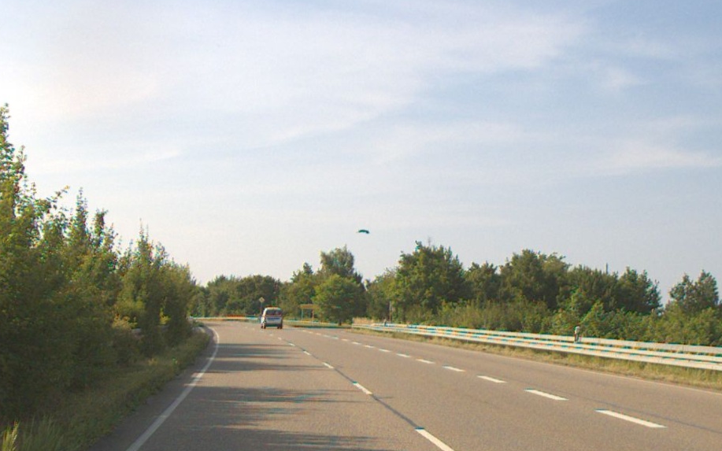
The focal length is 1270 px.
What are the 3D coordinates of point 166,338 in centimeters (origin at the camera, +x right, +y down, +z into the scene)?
(-692, 383, 4489)

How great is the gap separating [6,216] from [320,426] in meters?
5.49

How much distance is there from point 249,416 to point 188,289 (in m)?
36.6

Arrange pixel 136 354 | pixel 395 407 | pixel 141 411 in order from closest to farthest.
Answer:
pixel 141 411 < pixel 395 407 < pixel 136 354

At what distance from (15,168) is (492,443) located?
6670 millimetres

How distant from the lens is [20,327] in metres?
13.7

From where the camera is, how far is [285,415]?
1966 cm

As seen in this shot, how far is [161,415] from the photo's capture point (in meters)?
19.1

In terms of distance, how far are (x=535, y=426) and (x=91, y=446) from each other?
280 inches

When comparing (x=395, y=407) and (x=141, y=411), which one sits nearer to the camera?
(x=141, y=411)

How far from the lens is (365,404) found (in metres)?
22.3

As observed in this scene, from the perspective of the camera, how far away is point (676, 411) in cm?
2250

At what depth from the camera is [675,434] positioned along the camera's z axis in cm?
1774

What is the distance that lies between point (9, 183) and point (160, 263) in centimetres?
2170

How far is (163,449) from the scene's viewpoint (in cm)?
1432

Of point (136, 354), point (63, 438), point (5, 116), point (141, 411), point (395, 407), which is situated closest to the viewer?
point (63, 438)

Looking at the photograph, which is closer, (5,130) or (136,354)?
(5,130)

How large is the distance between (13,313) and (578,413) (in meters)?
10.8

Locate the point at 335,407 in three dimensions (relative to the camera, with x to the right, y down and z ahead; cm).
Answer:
(-45, 298, 2174)

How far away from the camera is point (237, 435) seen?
53.8 ft

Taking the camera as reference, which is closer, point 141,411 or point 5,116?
point 5,116

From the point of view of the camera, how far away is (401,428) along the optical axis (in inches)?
699

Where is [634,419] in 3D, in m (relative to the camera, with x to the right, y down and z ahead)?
(4.36, 2.95, 20.33)
